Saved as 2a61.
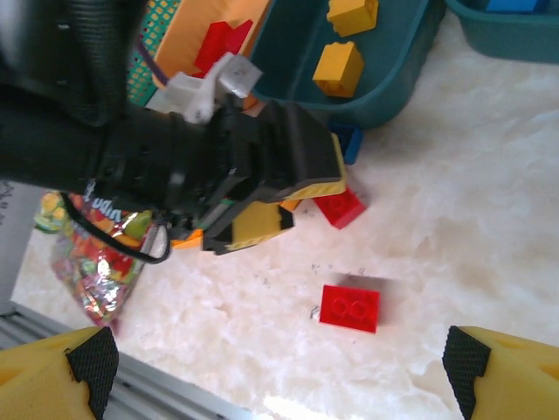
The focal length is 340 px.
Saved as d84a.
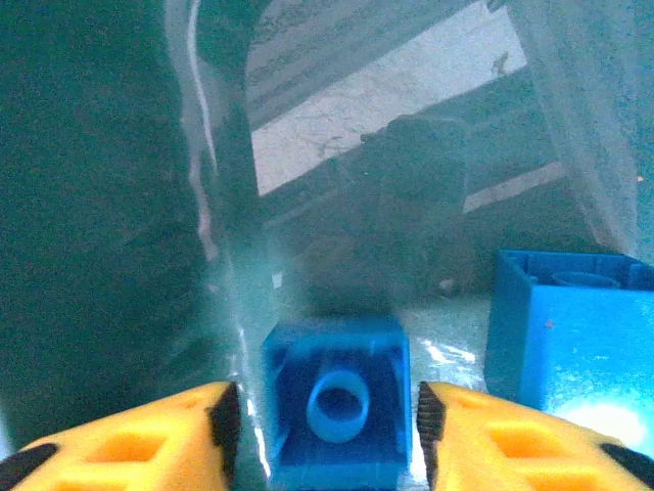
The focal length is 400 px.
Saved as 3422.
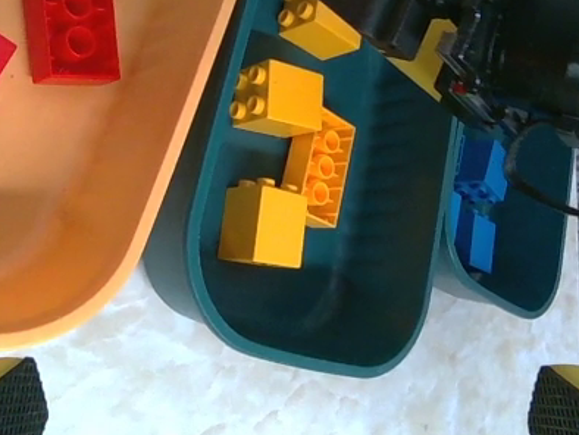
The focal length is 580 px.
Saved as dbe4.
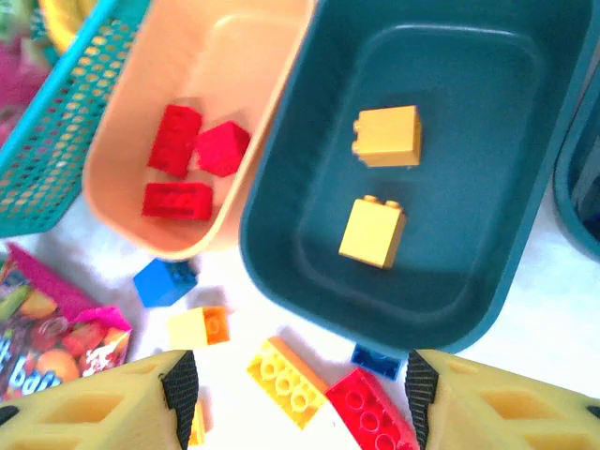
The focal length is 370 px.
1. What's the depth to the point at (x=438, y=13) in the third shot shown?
22.8 cm
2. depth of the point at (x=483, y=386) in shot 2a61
7.7 cm
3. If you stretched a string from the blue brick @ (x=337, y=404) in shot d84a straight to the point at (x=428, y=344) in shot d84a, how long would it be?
3.4 cm
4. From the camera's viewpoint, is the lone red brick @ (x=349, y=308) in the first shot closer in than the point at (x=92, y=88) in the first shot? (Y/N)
N
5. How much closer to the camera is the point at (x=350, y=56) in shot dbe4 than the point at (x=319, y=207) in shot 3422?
4.8 cm
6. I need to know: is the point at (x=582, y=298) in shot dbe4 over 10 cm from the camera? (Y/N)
Y
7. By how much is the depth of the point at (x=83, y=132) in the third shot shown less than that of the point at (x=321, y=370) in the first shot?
3.9 cm
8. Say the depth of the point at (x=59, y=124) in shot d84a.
8.3 cm
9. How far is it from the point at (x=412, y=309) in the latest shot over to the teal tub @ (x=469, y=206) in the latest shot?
8.1 cm
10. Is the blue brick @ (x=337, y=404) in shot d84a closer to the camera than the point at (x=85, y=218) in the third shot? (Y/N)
Y
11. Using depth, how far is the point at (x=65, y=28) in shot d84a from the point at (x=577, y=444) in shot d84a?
12.4 cm
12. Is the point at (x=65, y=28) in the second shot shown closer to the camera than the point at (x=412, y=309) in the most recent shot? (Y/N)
Y
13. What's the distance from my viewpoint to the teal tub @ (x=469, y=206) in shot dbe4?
25.4 cm
